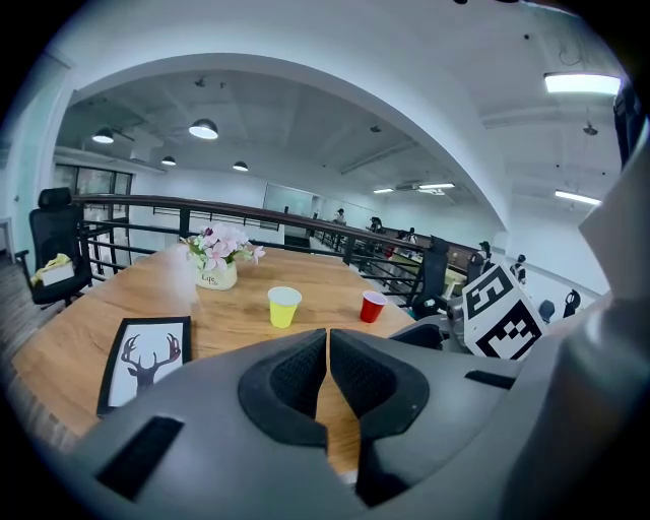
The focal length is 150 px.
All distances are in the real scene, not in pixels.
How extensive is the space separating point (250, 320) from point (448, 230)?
6.354m

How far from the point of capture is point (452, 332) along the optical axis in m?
0.137

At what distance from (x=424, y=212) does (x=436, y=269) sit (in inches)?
193.66

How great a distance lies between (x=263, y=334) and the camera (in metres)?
0.293

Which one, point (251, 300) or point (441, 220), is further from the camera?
point (441, 220)

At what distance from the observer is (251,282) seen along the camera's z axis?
1.585ft

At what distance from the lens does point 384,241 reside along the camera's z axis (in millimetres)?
1375

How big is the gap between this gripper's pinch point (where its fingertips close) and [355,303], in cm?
44.4

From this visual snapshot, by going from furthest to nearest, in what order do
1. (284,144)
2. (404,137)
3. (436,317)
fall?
(284,144) → (404,137) → (436,317)

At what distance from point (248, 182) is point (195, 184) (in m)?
1.970

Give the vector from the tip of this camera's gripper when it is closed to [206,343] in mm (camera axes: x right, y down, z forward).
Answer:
(-231, 108, 110)

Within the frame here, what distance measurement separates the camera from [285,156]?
4793 mm

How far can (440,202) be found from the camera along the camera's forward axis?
4761mm

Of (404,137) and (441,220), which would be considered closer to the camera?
(404,137)

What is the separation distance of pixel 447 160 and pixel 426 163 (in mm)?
2817

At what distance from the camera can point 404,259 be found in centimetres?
239.5

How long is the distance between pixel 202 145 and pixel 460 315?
262.26 inches

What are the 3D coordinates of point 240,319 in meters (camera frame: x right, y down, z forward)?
(-0.198, 0.144, 0.312)

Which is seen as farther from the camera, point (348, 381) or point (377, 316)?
point (377, 316)

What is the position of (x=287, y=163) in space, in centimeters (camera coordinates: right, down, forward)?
(-138.8, -341.0, 495.0)

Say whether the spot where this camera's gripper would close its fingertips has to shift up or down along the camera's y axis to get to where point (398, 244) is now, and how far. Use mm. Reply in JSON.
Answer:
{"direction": "up", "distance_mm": 184}

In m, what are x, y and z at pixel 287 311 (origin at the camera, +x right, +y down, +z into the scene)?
(-0.082, 0.116, 0.313)

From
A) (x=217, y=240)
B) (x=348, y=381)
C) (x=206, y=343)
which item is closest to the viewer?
(x=348, y=381)

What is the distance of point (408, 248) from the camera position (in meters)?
1.532

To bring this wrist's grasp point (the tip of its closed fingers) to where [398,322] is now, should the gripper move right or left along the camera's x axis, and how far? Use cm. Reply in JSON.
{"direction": "right", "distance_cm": 23.0}

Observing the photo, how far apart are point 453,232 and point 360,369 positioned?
6.354 m

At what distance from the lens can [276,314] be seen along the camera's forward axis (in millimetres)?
313
